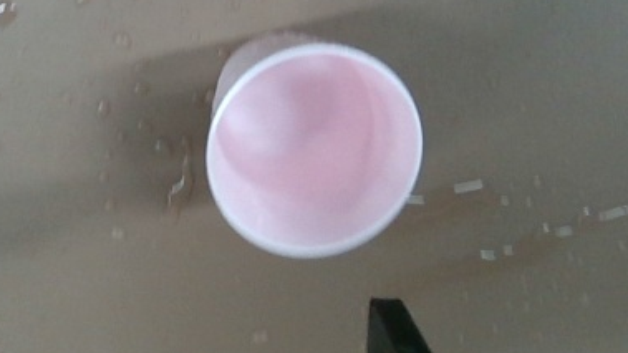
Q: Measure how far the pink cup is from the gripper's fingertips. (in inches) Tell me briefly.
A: The gap is 6.1 in.
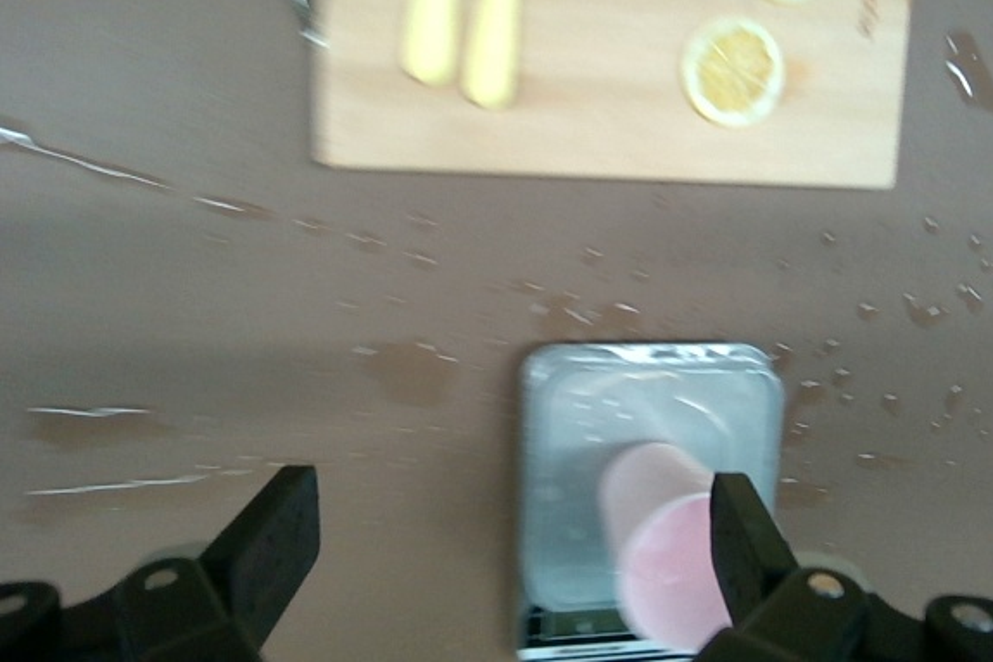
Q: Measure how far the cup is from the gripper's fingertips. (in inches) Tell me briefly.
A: The gap is 6.9 in.
